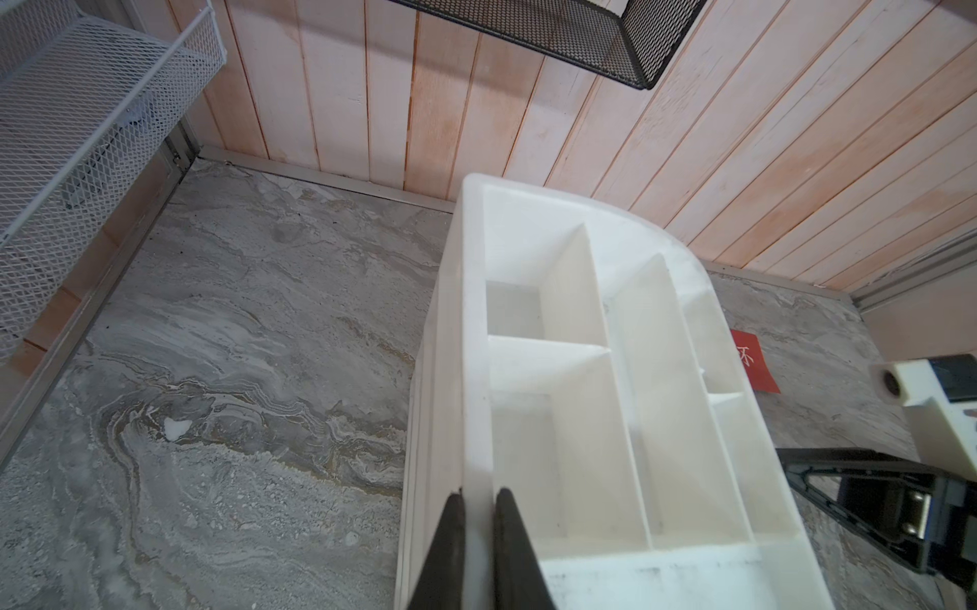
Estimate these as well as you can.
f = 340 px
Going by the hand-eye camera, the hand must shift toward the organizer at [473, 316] up.
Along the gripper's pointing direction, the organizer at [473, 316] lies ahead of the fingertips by 34 millimeters.
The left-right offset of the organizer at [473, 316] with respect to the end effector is 2 millimeters to the left.
